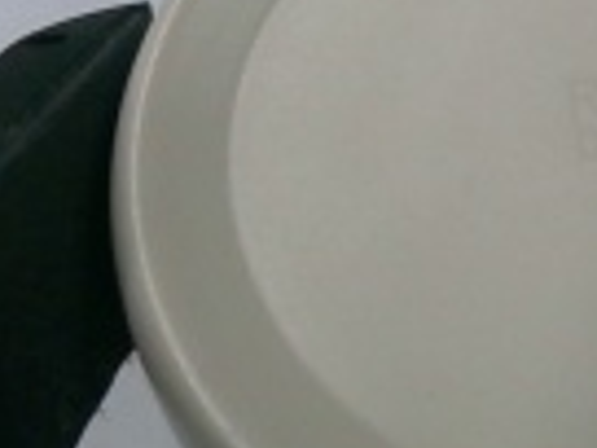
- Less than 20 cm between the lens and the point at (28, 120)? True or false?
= true
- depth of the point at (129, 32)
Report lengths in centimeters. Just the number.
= 9.4
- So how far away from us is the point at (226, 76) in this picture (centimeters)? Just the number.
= 8.5
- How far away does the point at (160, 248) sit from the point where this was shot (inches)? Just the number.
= 3.1
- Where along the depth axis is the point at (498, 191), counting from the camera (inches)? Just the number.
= 3.0
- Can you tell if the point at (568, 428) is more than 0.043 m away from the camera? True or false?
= true
